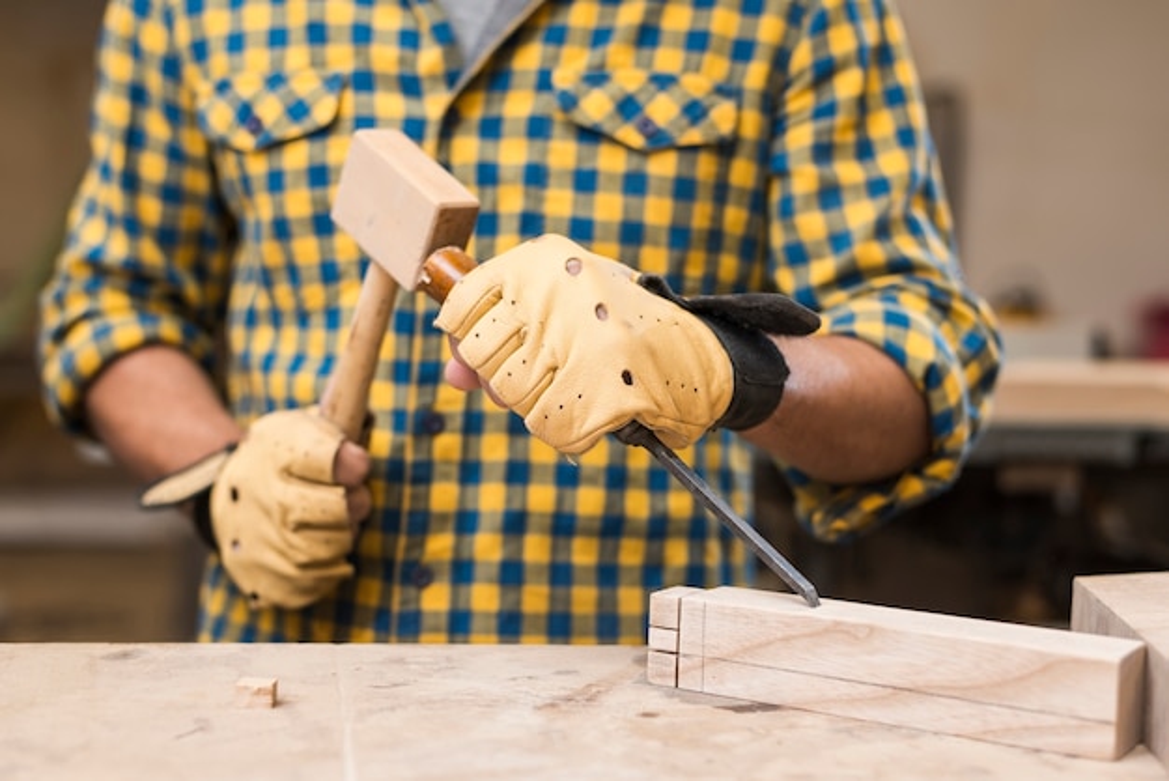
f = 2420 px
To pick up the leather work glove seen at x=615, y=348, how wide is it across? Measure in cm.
8.8
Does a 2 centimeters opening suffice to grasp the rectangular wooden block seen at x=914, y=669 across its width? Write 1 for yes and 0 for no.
0
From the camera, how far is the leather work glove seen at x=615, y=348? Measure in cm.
116.1
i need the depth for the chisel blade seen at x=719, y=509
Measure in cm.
119.6
